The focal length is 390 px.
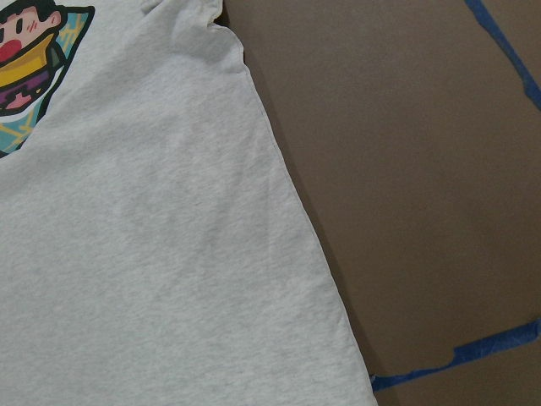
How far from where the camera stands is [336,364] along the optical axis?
0.262 m

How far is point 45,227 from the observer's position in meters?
0.362

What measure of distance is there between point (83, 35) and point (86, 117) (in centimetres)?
10.4

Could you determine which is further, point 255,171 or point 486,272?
point 255,171

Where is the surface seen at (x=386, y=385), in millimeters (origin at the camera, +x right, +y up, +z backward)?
(75, -119, -253)

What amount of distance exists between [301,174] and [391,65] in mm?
110

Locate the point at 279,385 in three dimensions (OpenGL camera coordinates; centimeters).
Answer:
(0.5, -12.7, -27.0)

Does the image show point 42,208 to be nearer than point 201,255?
No

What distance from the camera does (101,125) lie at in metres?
0.367

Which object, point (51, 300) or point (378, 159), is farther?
point (51, 300)

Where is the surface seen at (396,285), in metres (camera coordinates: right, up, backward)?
(0.085, -0.057, -0.265)

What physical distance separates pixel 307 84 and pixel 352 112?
0.153 feet

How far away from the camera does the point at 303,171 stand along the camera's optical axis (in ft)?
0.998

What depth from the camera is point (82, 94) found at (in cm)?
38.0

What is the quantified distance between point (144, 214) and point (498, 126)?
281 millimetres

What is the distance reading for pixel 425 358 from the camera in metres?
0.250

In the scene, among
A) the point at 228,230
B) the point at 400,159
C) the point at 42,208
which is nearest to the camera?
the point at 400,159

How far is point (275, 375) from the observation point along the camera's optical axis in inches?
10.72

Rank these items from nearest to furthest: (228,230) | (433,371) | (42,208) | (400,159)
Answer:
(433,371)
(400,159)
(228,230)
(42,208)

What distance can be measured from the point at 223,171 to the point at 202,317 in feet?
0.384

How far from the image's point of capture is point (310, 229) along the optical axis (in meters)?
0.287

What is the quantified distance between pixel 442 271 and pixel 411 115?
11.4 centimetres

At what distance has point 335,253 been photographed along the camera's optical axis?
28.2 cm
